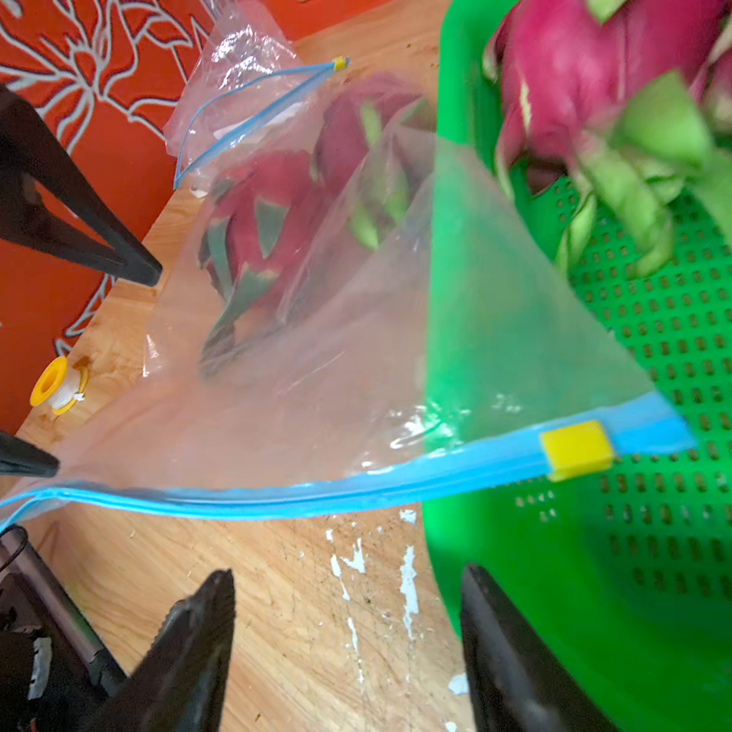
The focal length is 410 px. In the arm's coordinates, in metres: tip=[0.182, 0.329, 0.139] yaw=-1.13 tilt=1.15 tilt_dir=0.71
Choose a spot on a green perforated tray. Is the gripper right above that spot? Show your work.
Green perforated tray: pixel (725, 581)
Going straight down, the gripper lands at: (490, 627)
Error right in the picture ≈ 0.087 m
Error up in the picture ≈ 0.011 m
Picture right, in the arm's axes = (cos(yaw), sin(yaw)) = (cos(-1.13), sin(-1.13)) = (0.427, -0.904)
Picture up, in the arm's axes = (-sin(yaw), cos(yaw)) = (0.904, 0.427)
Move = error right * picture right + error up * picture up = 0.087 * (0.427, -0.904) + 0.011 * (0.904, 0.427) = (0.047, -0.074) m
New position = tip + move = (0.182, 0.329) + (0.047, -0.074) = (0.229, 0.255) m
Distance to move = sqrt(0.047^2 + (-0.074)^2) = 0.088 m
Lined up (within 0.02 m)? 0.088 >= 0.02, so no
